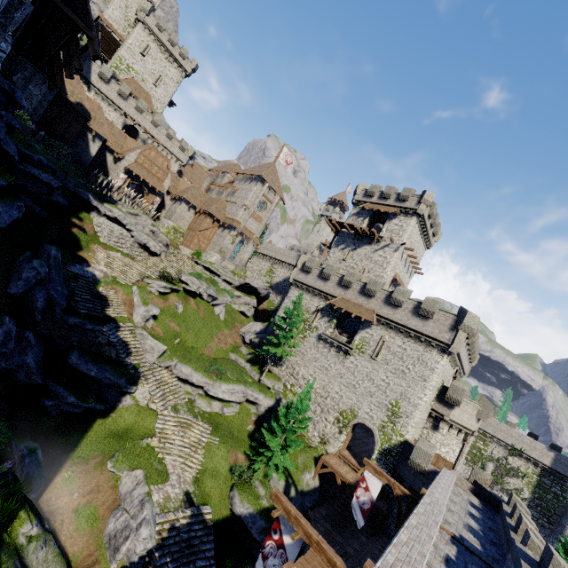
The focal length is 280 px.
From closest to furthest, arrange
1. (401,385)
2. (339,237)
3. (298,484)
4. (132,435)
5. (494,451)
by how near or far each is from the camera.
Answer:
(132,435), (298,484), (401,385), (339,237), (494,451)

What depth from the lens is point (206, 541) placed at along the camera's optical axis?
16.5 meters

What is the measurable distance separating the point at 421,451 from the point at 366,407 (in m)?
5.96

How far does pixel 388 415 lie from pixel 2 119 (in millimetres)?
34408

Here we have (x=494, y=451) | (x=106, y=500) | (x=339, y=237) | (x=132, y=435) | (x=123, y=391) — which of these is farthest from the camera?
(x=494, y=451)

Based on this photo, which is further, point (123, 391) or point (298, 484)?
point (298, 484)

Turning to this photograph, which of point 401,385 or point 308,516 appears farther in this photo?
point 401,385

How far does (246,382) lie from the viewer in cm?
2802

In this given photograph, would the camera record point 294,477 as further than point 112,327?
Yes

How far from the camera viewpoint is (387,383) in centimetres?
2753

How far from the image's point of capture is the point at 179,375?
2528 centimetres

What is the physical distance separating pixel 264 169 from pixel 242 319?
24.9 m

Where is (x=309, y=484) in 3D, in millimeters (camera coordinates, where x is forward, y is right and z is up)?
(24781, 2207, -17463)

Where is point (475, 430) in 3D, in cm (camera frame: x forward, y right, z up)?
(2769, 1865, -1432)

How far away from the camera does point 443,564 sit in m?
11.3

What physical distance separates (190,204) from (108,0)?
245 feet

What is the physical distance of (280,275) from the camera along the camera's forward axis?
57375 mm

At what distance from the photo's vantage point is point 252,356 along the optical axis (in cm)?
3369

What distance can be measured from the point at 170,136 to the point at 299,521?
196 ft

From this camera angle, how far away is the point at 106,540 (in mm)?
14180

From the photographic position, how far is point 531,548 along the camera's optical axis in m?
13.4

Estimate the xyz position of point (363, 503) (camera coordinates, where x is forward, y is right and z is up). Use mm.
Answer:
(16047, 4488, -12411)

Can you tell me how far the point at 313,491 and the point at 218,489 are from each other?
382 inches
